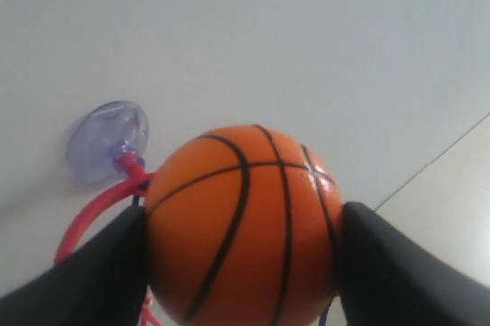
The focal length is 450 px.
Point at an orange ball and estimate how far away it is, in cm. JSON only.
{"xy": [243, 205], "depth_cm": 10.3}
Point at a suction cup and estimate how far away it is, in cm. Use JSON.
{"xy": [112, 130], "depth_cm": 18.1}
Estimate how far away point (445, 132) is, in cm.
69.9
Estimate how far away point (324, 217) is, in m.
0.108
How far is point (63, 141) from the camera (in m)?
0.168
